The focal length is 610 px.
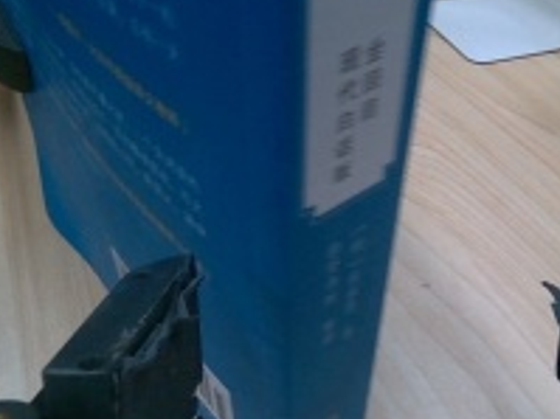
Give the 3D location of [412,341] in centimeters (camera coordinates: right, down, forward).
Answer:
(4.9, 4.9, 22.2)

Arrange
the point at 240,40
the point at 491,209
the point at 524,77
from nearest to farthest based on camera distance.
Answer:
the point at 240,40, the point at 491,209, the point at 524,77

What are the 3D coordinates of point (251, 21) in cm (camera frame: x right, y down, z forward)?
(-0.4, -2.8, 9.2)

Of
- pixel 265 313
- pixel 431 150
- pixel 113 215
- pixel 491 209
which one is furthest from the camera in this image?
pixel 431 150

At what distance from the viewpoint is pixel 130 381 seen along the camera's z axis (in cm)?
6.7

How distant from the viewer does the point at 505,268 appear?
0.815 ft

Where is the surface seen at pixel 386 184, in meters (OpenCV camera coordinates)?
(0.021, -0.005, 0.119)

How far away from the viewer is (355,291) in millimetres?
131

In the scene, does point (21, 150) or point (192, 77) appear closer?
point (192, 77)

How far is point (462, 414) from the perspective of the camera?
199 mm

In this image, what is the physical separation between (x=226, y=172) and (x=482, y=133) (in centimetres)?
23.6

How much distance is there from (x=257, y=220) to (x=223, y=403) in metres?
0.08

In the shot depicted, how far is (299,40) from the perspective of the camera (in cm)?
9.1

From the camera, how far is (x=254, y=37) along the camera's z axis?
0.09 meters

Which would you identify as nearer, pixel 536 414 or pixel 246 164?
pixel 246 164

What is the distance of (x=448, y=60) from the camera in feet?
1.24

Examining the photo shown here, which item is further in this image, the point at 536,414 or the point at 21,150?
the point at 21,150

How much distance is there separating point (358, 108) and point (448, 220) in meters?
0.18

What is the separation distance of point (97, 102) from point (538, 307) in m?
0.18

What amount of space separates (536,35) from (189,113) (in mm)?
347

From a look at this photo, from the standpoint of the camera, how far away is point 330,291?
0.415 ft

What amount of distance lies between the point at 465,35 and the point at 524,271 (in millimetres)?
207

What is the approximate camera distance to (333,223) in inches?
4.55
